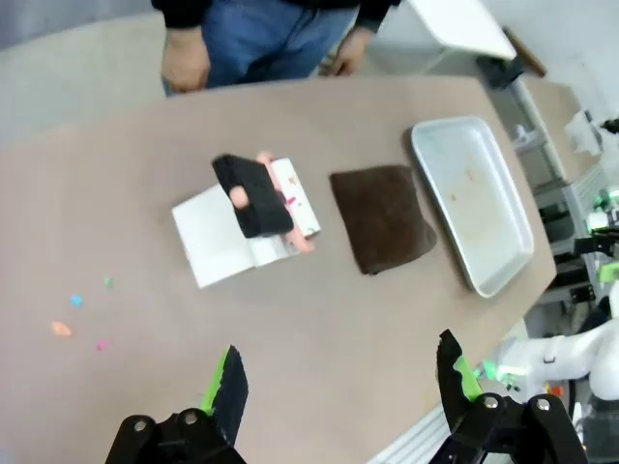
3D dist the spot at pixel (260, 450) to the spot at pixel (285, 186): 34.2 cm
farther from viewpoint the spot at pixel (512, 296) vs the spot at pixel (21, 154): the spot at pixel (512, 296)
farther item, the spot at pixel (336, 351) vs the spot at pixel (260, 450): the spot at pixel (336, 351)
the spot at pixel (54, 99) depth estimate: 116.1 cm
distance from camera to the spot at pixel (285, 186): 42.9 cm
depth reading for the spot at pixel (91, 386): 32.0 cm
